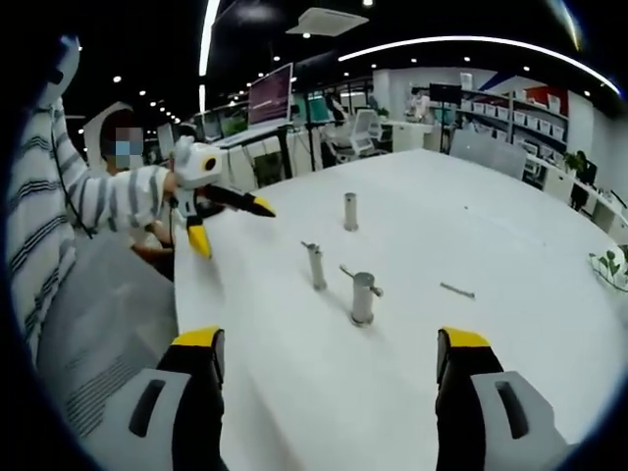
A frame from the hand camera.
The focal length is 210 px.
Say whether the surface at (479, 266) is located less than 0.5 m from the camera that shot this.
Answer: Yep
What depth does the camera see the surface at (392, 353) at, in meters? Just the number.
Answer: 0.175
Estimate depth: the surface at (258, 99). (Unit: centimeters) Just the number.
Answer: 72.1
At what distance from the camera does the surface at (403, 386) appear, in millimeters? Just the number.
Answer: 144
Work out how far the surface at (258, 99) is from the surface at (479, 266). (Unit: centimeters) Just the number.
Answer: 95.5
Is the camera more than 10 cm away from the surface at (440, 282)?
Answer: Yep
